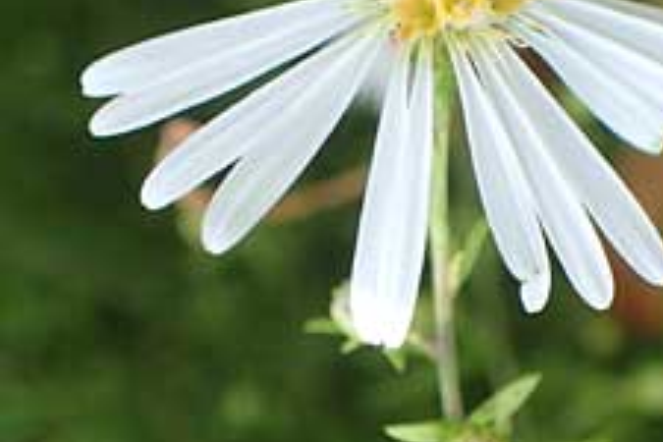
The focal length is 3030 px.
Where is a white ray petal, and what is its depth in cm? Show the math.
Location: (396, 210)
Opposite edges: (378, 343), (422, 54)
Apparent size = sqrt((422 - 378)^2 + (343 - 54)^2) = 292 px
True size: about 1.1 cm
Distance = focal length * true size / apparent size = 3030 * 1.1 / 292 = 11.4 cm
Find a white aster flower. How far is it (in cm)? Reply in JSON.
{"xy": [437, 19], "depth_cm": 11.7}
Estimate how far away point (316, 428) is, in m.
0.173
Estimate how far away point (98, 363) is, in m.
0.173
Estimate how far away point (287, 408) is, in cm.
17.3
